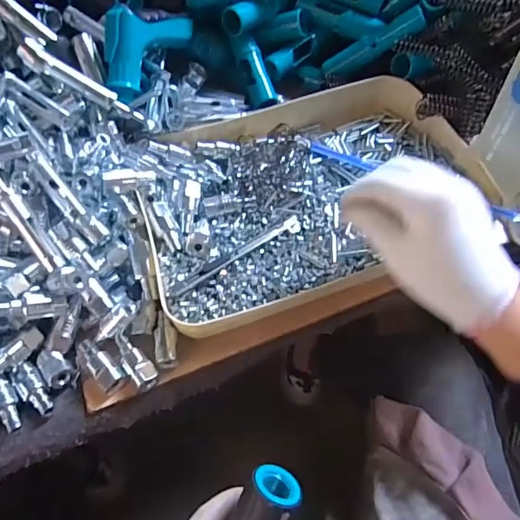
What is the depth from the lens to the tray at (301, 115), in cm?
44.3
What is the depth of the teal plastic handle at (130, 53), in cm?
46.0
